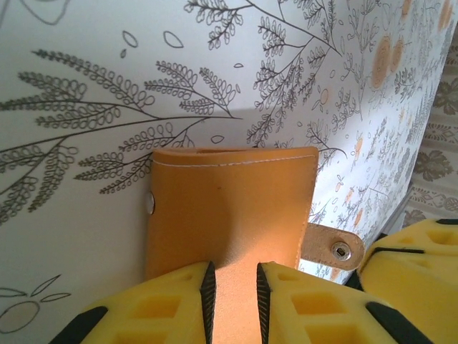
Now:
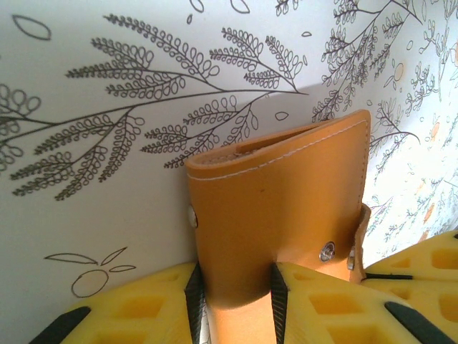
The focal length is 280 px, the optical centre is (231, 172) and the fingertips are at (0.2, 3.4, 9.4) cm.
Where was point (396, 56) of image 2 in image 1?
[321, 83]
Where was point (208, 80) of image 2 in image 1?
[143, 109]
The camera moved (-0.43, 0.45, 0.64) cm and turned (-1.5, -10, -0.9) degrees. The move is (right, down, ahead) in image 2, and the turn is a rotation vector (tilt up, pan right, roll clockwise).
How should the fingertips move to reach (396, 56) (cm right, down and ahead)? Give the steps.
In image 1: (321, 83)
Lens distortion: small, but the parallax is too slight for a reliable depth
Depth by eye ≈ 13.4 cm
Right of the camera = (x − centre x) × depth / focal length = (396 − 231) × 13.4 / 280 = 7.9 cm
Down from the camera = (y − centre y) × depth / focal length = (56 − 172) × 13.4 / 280 = -5.6 cm
From the fingertips = (right, down, depth) − fingertips = (7.9, -5.6, 13.4) − (0.2, 3.4, 9.4) = (7.7, -9.0, 4.0) cm
If I closed now, would that point be between the fingertips? no
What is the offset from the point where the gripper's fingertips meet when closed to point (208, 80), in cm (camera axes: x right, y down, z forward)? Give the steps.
In image 1: (143, 109)
Lens distortion: small
With the camera's turn undone = (143, 109) rotated by (1.5, 10, 0.9) degrees = (195, 103)
Shift in y = 103 − 80 = 23 px
Pixels from centre = 103 − 172 = -69 px
Depth = (focal length × move down − pixels from centre × move ahead) / shift = (280 × 0.45 − (-69) × 0.64) / 23 = (126 − (-44.16)) / 23 = 170.16 / 23 = 7.4 cm
Right of the camera = (x − centre x) × depth / focal length = (208 − 231) × 7.4 / 280 = -0.6 cm
Down from the camera = (y − centre y) × depth / focal length = (80 − 172) × 7.4 / 280 = -2.4 cm
From the fingertips = (right, down, depth) − fingertips = (-0.6, -2.4, 7.4) − (0.2, 3.4, 9.4) = (-0.8, -5.8, -2.0) cm
If I closed now, would that point be between the fingertips? no
